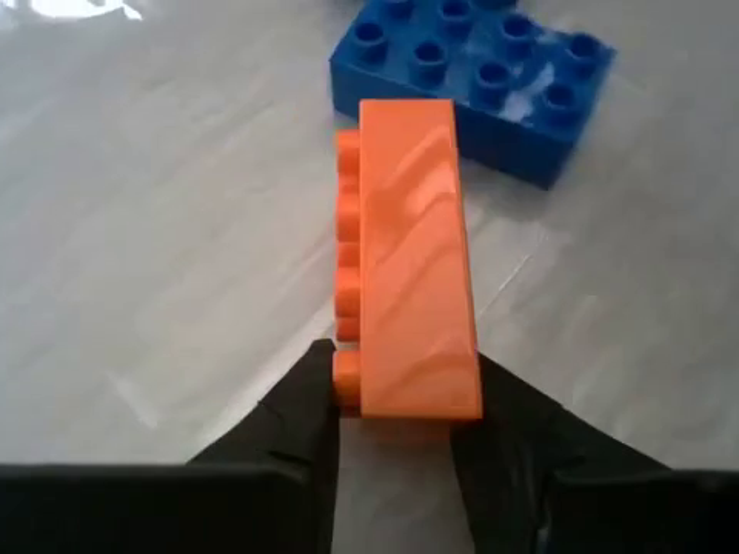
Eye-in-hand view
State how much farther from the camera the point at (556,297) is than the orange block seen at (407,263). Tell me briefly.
1.6 inches farther.
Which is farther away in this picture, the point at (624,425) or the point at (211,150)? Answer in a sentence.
I think the point at (211,150).
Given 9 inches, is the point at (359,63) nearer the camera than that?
yes
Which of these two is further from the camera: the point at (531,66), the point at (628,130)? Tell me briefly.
Probably the point at (628,130).
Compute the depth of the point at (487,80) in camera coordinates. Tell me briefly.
4.9 inches.
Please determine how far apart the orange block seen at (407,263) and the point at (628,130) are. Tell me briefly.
~3.9 inches
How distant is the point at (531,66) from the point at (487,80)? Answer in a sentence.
It comes to 0.5 inches.
